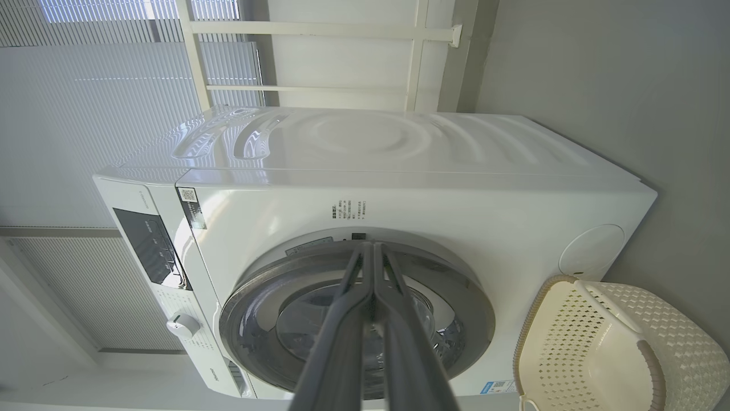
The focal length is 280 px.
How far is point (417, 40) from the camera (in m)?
0.925
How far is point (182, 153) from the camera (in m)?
0.421
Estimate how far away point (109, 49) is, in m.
0.927
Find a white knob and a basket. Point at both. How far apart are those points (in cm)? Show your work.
White knob: at (183, 326), depth ≈ 48.1 cm
Basket: at (614, 354), depth ≈ 46.4 cm
Gap across the image ≈ 75.8 cm
Depth gap = 48.1 - 46.4 = 1.7 cm
Distance = √(gap across the image² + depth gap²) = √(75.8² + 1.7²) = 75.8 cm
